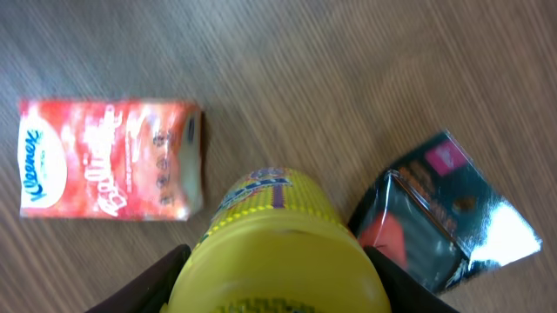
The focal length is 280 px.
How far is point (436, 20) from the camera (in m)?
0.138
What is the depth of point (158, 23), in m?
0.137
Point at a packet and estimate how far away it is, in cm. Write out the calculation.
Pixel: (109, 159)
Opposite edges: (109, 102), (109, 218)
Size in the image = 218 - 102 = 116 px
Real size: about 4.9 cm
Distance from the camera = focal length * real size / size in the image = 280 * 4.9 / 116 = 11.8 cm
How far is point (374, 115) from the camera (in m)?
0.144
